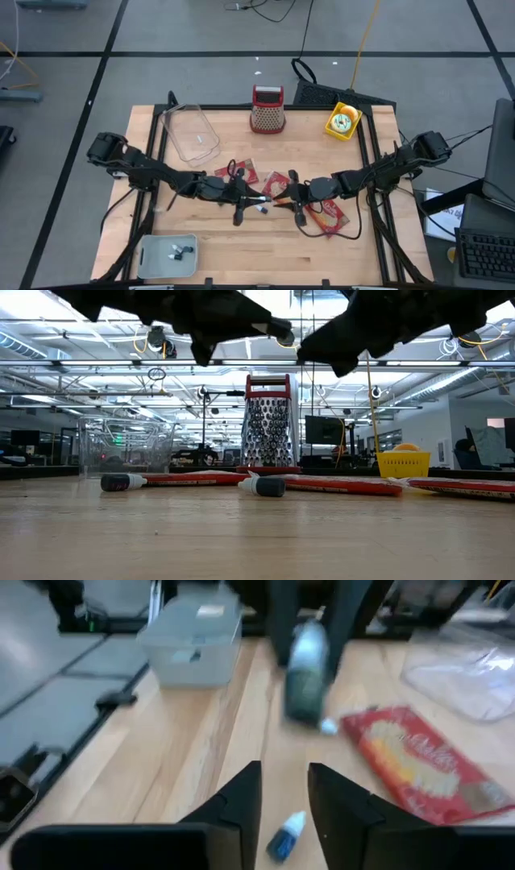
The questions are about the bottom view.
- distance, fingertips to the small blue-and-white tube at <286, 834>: 138 millimetres
